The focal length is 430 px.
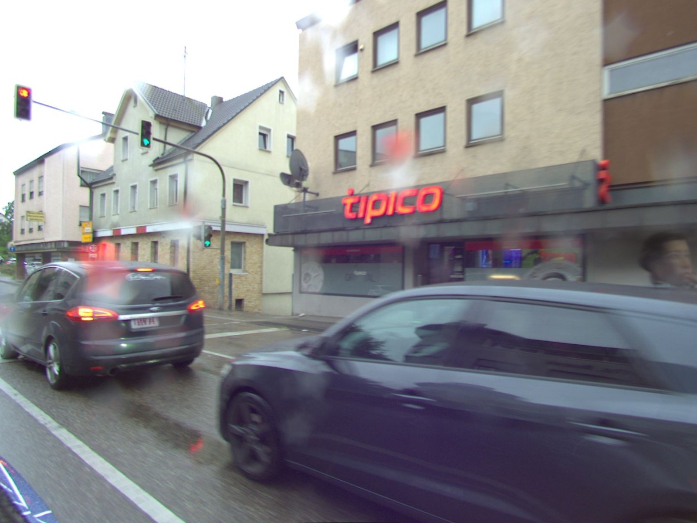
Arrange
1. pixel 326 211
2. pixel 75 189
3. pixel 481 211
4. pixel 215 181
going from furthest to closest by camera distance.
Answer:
pixel 75 189
pixel 215 181
pixel 326 211
pixel 481 211

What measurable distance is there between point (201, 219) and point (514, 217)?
1418 cm

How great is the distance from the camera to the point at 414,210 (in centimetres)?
1017

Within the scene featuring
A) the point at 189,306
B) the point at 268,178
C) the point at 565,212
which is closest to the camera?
the point at 189,306

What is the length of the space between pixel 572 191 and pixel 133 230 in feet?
67.9

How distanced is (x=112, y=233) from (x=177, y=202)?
632cm

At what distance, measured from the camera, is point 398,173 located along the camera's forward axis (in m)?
11.9

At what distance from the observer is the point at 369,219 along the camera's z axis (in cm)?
1110

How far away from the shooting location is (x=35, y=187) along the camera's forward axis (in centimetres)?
3576

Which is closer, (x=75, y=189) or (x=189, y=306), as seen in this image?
(x=189, y=306)

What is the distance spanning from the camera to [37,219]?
32545 millimetres

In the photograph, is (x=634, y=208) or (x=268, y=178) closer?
(x=634, y=208)

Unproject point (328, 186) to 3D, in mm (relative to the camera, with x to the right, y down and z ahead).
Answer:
(-632, -2295, 13687)

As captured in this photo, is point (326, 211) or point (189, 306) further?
point (326, 211)

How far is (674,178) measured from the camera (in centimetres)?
789

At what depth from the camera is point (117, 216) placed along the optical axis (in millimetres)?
24890

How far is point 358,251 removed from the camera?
1273 centimetres

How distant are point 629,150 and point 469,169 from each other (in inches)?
129

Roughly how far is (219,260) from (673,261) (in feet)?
46.3

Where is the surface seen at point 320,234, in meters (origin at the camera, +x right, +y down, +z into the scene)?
(-0.78, -0.74, 12.19)

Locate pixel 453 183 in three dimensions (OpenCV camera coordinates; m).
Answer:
(2.60, -1.89, 10.75)

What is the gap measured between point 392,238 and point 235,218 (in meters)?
11.6

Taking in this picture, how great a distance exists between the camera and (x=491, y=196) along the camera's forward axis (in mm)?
9794
